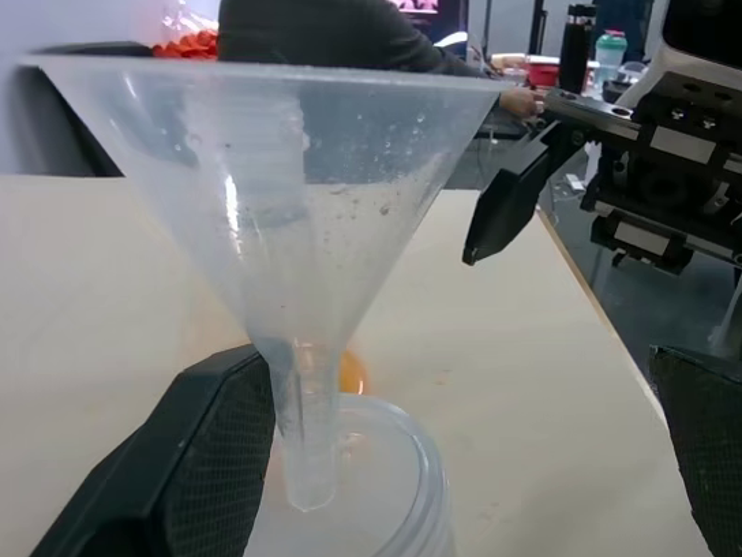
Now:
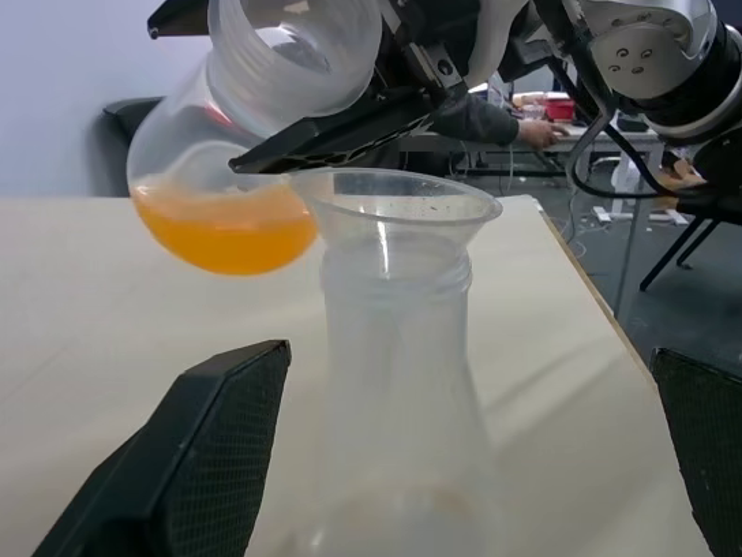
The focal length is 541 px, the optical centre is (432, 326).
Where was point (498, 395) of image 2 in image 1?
[479, 464]
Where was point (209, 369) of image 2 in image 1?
on the gripper
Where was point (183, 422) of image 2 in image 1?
on the gripper
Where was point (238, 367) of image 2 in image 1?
on the gripper
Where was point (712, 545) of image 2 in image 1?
on the gripper
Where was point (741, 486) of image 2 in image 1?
on the gripper
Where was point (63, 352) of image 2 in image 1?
out of view
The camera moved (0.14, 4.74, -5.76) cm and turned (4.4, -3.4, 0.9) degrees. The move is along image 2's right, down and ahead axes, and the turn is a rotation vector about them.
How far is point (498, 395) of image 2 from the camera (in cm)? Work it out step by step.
Same point in image 1: (479, 464)
Lens distortion: small
With the camera's turn undone = (479, 464) rotated by (-4.4, 3.4, -0.9) degrees = (516, 509)
Parallax in y = 509 - 395 = 114 px
Pixels from centre = 509 - 326 = 183 px
Depth = (focal length * move down - pixels from centre * move ahead) / parallax = (541 * 4.74 - 183 * (-5.76)) / 114 = (2564.34 - (-1054.08)) / 114 = 3618.42 / 114 = 31.7 cm
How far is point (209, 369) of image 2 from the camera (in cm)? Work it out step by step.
Same point in image 1: it moves with the camera, so can't triangulate
Depth by eye ≈ 7.9 cm
